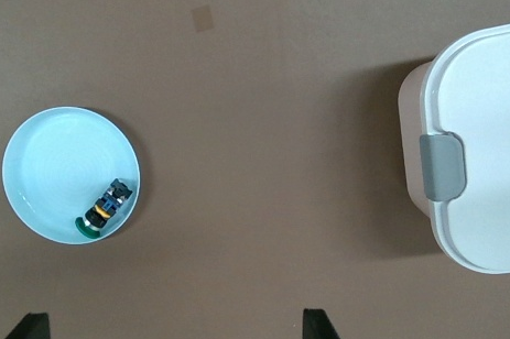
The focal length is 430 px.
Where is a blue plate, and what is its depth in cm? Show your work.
Position in the image: (50, 164)
Opposite edges: (20, 125), (122, 226)
Size in the image = √((122 − 20)² + (226 − 125)²) = 144 px
Physical size ≈ 18.8 cm
Distance from the camera = focal length × physical size / size in the image = 430 × 18.8 / 144 = 56.1 cm
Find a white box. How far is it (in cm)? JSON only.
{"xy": [495, 153], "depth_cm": 39.8}
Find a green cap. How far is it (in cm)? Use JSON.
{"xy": [102, 208], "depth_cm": 54.4}
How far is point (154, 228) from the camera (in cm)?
58.4
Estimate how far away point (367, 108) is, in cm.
54.4
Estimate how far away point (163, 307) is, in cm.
60.1
